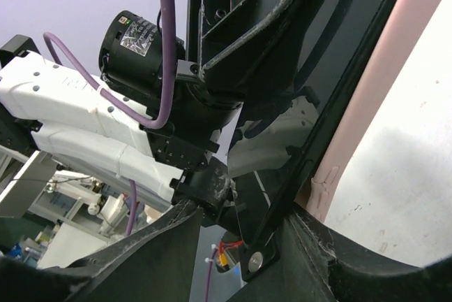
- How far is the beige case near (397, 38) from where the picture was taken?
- 7.4 cm
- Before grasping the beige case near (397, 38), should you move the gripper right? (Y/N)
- Y
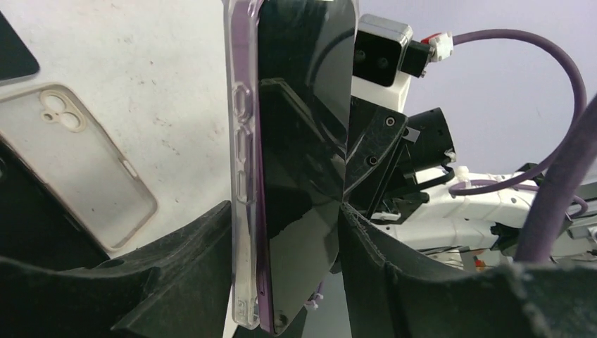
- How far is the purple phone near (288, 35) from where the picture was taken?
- 9.9 cm
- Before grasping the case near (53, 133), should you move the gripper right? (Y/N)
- N
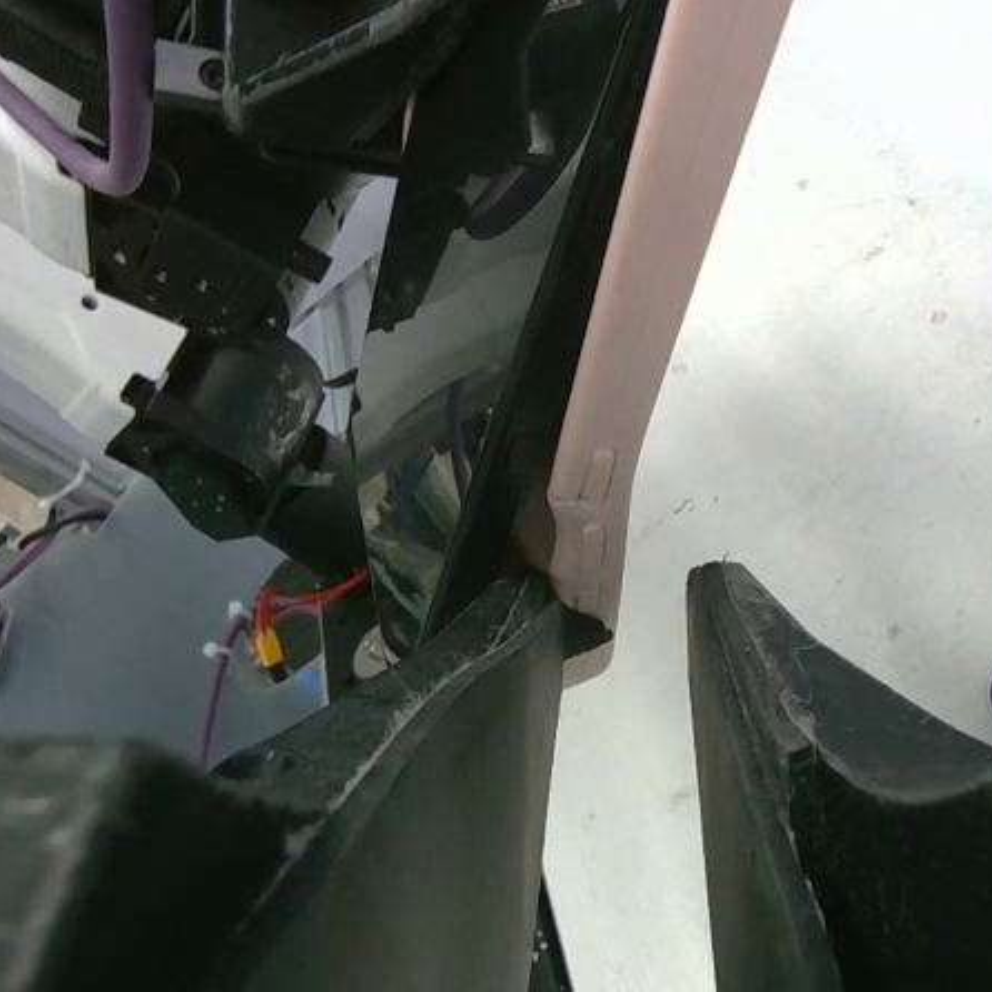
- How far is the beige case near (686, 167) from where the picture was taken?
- 9.1 cm
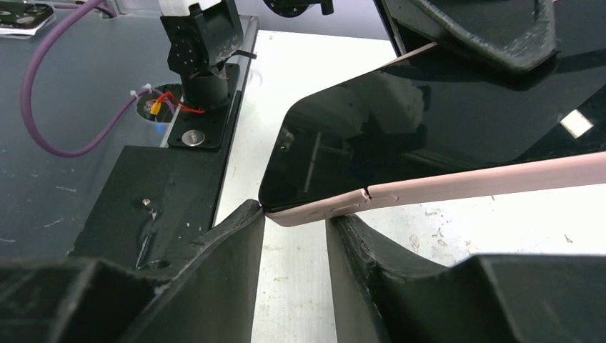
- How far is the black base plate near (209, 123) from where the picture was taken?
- 43.7 cm
